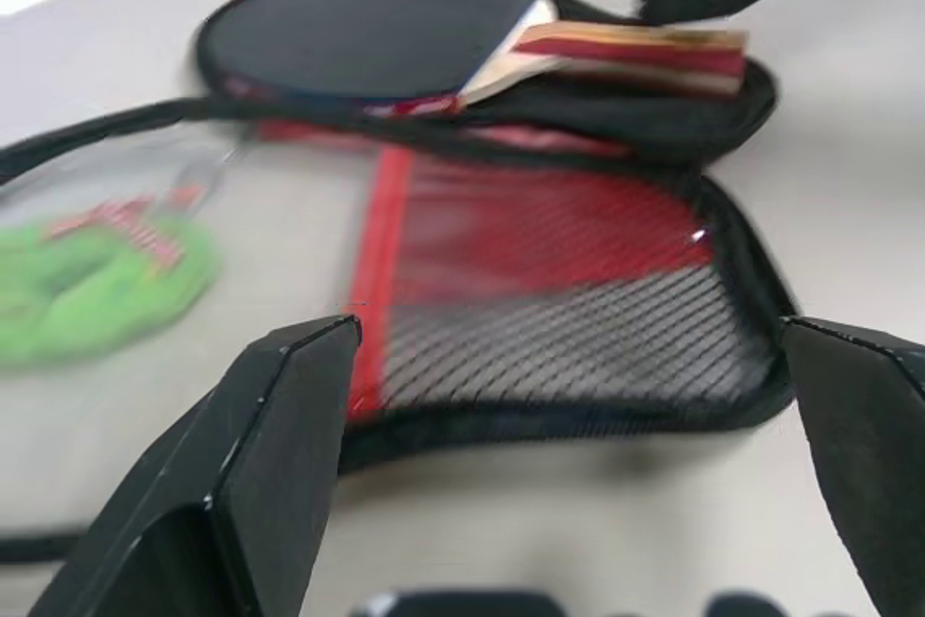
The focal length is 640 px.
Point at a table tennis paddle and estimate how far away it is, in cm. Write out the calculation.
Pixel: (424, 59)
Edge pixels: (198, 36), (744, 36)
Size in pixels = 744 - 198 = 546 px
Real size ≈ 25.4 cm
Distance from the camera = focal length · real size / size in pixels = 640 · 25.4 / 546 = 29.8 cm
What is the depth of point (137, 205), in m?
0.226
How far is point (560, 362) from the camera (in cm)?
16.6
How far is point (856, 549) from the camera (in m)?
0.083
